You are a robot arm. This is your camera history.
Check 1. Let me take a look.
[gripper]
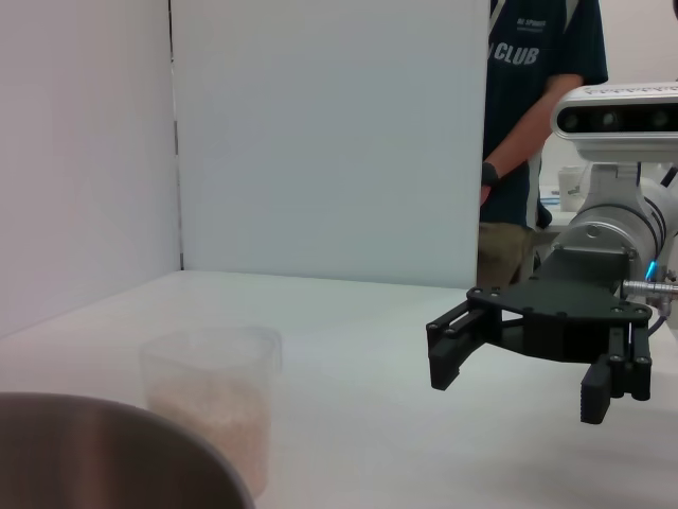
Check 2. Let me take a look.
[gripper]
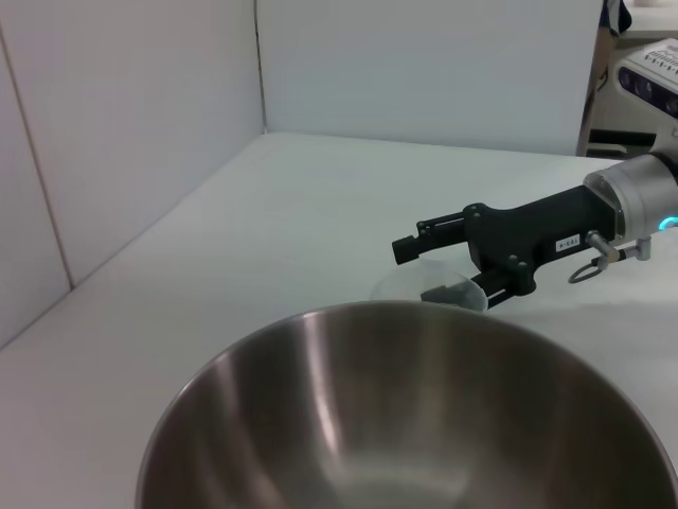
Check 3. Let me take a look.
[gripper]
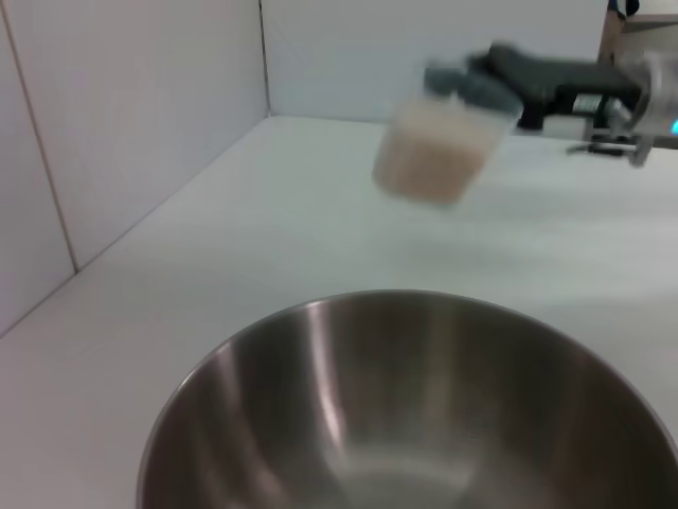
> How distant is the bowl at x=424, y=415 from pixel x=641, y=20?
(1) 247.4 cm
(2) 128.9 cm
2
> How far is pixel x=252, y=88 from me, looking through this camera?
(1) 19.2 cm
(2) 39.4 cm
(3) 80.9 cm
3
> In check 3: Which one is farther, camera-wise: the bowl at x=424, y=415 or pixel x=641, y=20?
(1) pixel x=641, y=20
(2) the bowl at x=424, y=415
1
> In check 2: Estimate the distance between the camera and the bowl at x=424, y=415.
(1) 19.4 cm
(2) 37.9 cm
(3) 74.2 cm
2
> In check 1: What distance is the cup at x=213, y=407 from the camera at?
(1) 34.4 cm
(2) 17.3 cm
1
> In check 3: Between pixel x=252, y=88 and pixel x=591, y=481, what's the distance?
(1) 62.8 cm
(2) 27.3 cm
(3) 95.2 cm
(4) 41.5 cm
1
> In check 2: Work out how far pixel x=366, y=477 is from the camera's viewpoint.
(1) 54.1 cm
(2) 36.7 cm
2
